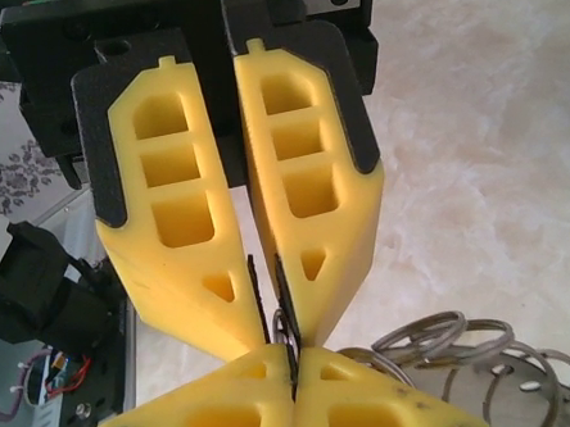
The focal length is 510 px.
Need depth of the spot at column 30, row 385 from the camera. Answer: Around 53.5 centimetres
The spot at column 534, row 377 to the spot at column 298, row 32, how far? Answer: Around 23.4 centimetres
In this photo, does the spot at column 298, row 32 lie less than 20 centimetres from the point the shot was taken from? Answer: Yes
